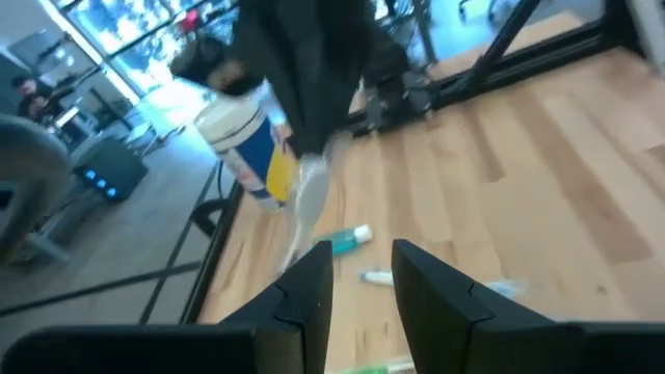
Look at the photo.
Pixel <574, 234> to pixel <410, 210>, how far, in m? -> about 0.198 meters
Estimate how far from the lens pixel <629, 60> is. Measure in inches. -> about 19.9 inches
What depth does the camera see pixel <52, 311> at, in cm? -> about 243.4 centimeters
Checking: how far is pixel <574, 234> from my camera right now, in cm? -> about 36.4 centimeters
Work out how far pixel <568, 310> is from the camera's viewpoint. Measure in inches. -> about 12.4 inches
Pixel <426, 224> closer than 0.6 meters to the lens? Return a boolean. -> true
